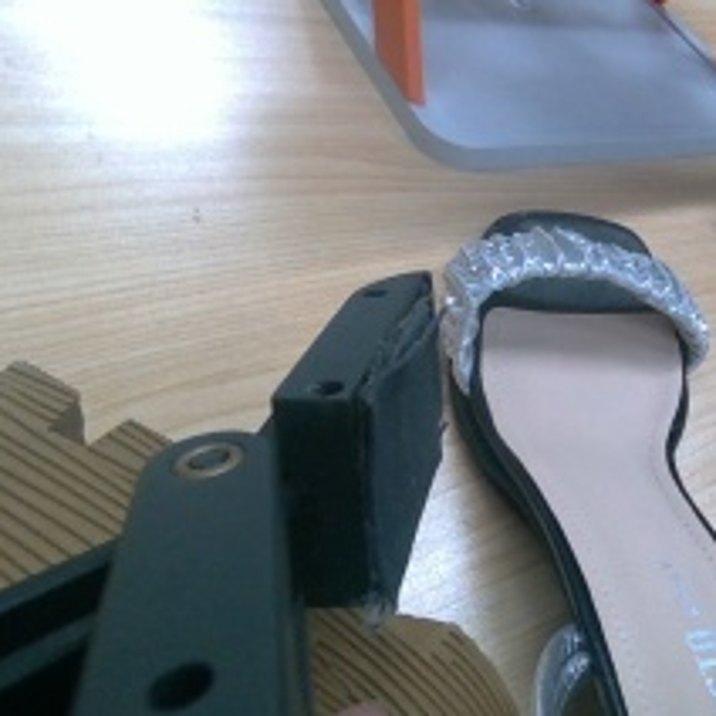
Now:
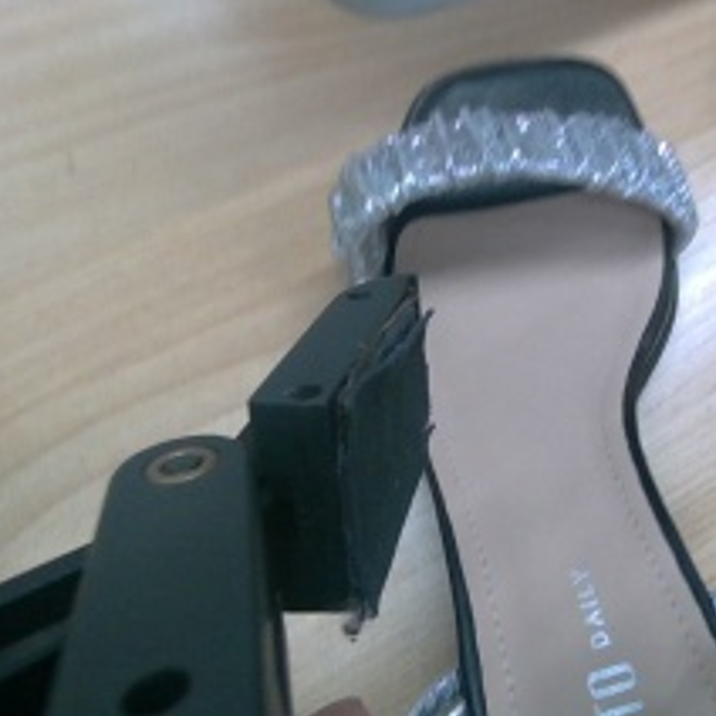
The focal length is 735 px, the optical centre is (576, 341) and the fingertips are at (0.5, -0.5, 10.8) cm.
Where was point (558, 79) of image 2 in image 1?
[600, 230]
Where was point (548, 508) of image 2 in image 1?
[629, 519]
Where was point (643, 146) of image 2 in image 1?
[665, 275]
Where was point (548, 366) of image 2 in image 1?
[605, 428]
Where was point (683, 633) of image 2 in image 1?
out of view
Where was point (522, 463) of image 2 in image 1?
[601, 489]
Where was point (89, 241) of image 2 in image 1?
[208, 275]
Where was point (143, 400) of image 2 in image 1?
[246, 410]
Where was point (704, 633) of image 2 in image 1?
out of view
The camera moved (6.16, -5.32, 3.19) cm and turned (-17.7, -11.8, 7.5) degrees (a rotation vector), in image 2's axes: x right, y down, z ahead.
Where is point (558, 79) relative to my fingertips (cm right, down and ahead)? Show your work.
Same point in image 1: (600, 230)
Lens distortion: small
With the camera's turn undone = (600, 230) rotated by (17.7, 11.8, -7.5) degrees = (733, -43)
Shift in x = 733 - 558 = 175 px
Pixels from centre = 733 - 576 = 157 px
Depth = (focal length × move right - pixels from centre × move ahead) / shift = (735 × 6.16 - 157 × 3.19) / 175 = (4527.6 - 500.83) / 175 = 4026.77 / 175 = 23.0 cm
Right of the camera = (x - centre x) × depth / focal length = (558 - 576) × 23.0 / 735 = -0.6 cm
Down from the camera = (y - centre y) × depth / focal length = (79 - 341) × 23.0 / 735 = -8.2 cm
Offset = (right, down, depth) - fingertips = (-0.6, -8.2, 23.0) - (0.5, -0.5, 10.8) = (-1.1, -7.7, 12.2) cm
Between the fingers? no
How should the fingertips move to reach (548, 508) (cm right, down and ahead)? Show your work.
Same point in image 1: (629, 519)
Lens distortion: small
With the camera's turn undone = (629, 519) rotated by (17.7, 11.8, -7.5) degrees = (792, 272)
Shift in x = 792 - 548 = 244 px
Pixels from centre = 792 - 576 = 216 px
Depth = (focal length × move right - pixels from centre × move ahead) / shift = (735 × 6.16 - 216 × 3.19) / 244 = (4527.6 - 689.04) / 244 = 3838.56 / 244 = 15.7 cm
Right of the camera = (x - centre x) × depth / focal length = (548 - 576) × 15.7 / 735 = -0.6 cm
Down from the camera = (y - centre y) × depth / focal length = (508 - 341) × 15.7 / 735 = 3.6 cm
Offset = (right, down, depth) - fingertips = (-0.6, 3.6, 15.7) - (0.5, -0.5, 10.8) = (-1.1, 4.1, 4.9) cm
Between the fingers? no
